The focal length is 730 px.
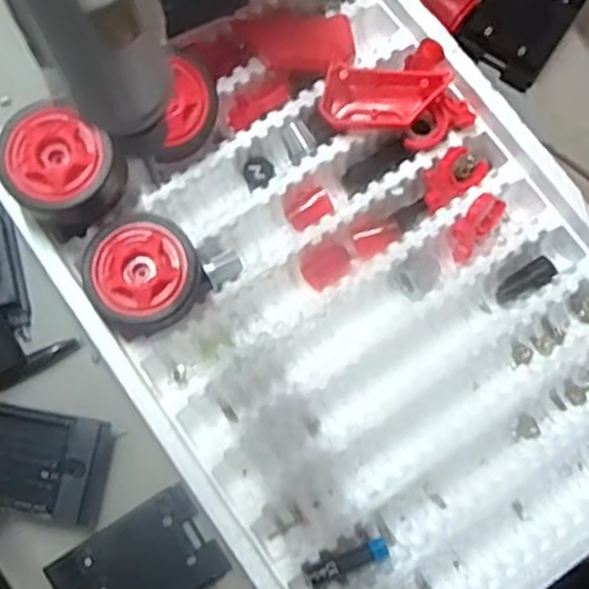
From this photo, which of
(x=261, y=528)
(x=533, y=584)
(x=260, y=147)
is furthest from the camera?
(x=260, y=147)

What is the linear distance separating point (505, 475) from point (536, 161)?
167mm

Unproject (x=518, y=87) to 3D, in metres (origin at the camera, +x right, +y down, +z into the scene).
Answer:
(0.134, -0.124, 0.449)

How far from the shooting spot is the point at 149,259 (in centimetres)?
36.3

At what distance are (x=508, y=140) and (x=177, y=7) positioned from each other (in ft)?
0.62

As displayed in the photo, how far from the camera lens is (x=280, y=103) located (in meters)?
0.41

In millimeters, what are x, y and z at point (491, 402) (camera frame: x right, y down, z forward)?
(103, 57, 381)

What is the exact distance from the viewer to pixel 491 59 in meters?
0.45

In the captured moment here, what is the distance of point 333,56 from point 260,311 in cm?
14.5

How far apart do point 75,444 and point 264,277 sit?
13.3 cm

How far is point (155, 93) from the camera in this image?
232mm

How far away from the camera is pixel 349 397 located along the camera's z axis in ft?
1.28

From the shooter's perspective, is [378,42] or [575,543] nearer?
[575,543]

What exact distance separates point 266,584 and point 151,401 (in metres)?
0.10

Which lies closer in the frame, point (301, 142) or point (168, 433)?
point (168, 433)

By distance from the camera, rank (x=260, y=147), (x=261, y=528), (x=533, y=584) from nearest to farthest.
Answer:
(x=533, y=584), (x=261, y=528), (x=260, y=147)

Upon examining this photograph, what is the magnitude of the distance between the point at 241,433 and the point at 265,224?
0.12m

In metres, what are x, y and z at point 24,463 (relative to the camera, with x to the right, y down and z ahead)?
(-0.142, 0.089, 0.374)

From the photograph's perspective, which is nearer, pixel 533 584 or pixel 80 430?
pixel 533 584

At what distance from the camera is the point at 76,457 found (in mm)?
372

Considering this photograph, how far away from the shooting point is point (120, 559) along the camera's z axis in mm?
359

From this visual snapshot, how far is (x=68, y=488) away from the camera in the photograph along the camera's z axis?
36.8cm

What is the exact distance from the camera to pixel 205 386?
36.9cm
